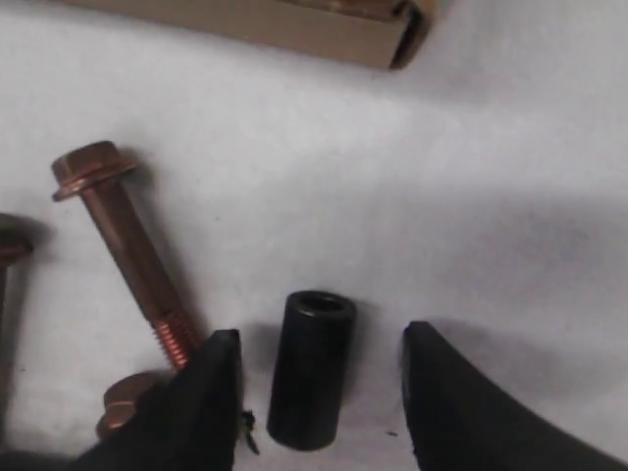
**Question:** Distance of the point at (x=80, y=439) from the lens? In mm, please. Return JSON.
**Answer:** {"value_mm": 129}

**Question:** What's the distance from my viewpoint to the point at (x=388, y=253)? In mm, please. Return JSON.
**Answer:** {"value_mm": 119}

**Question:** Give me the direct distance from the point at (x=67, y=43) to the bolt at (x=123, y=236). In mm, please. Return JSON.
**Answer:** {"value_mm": 50}

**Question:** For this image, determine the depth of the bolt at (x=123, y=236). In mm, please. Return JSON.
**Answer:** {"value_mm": 110}

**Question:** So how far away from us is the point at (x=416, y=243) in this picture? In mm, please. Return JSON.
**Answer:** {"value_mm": 119}

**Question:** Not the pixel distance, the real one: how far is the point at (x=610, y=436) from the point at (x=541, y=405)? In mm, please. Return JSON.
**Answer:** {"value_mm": 19}

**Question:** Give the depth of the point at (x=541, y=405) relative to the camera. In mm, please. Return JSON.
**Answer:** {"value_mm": 121}

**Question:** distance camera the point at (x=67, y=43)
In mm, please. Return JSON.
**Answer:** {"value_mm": 118}

